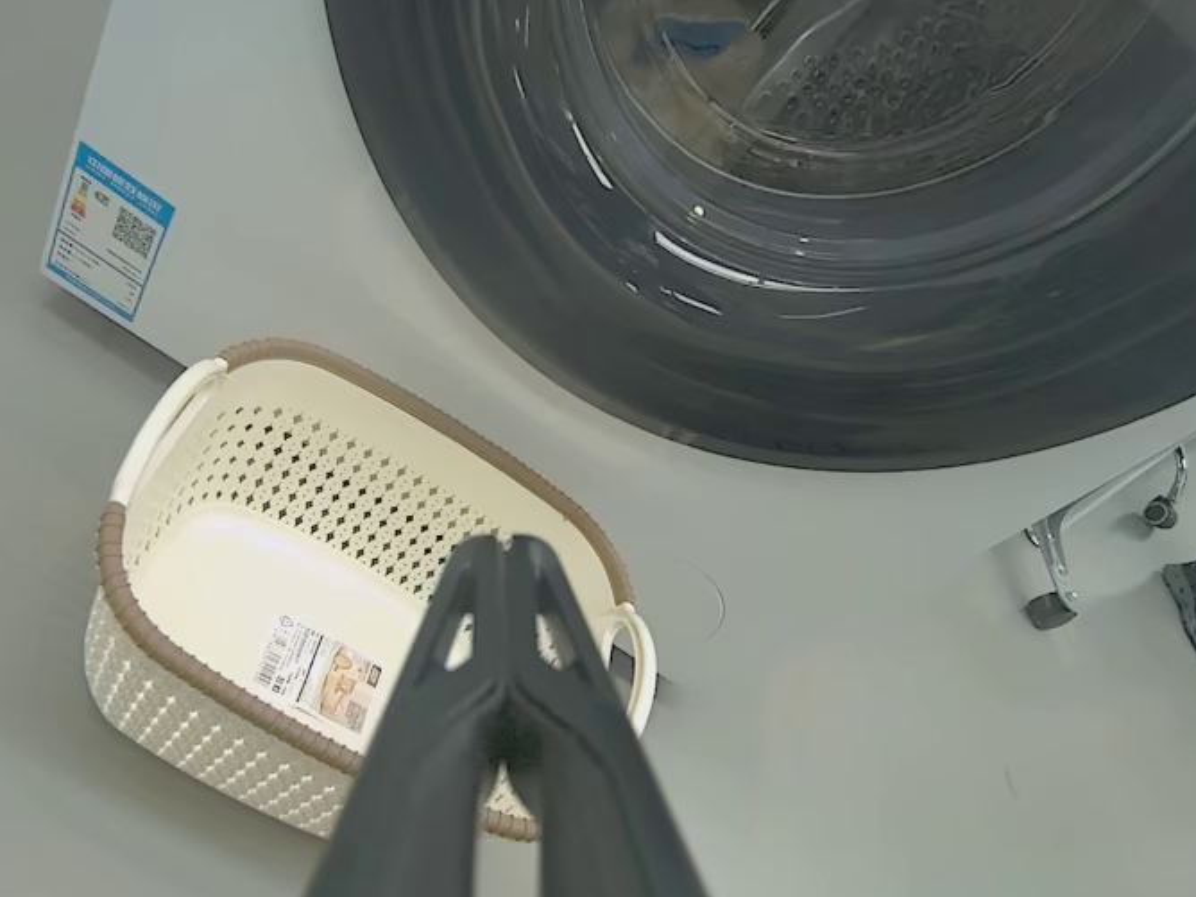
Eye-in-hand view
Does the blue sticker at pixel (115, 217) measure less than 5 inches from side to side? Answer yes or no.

yes

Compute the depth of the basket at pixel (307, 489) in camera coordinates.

22.7 inches

